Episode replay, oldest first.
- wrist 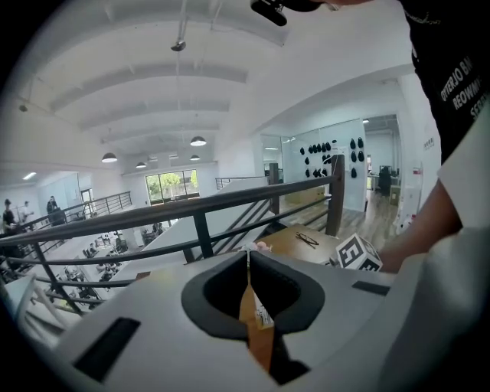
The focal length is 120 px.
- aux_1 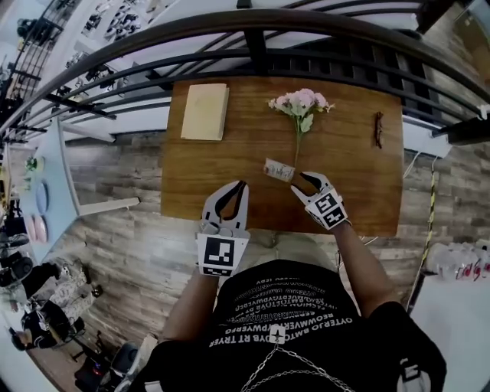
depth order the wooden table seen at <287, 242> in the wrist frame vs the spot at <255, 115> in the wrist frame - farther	The spot at <255, 115> in the wrist frame.
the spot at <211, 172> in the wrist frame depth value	603 cm.
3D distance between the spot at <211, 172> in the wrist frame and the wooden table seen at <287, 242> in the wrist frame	601 cm.
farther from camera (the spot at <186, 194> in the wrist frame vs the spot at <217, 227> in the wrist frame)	The spot at <186, 194> in the wrist frame.
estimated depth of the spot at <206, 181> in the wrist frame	601 cm.
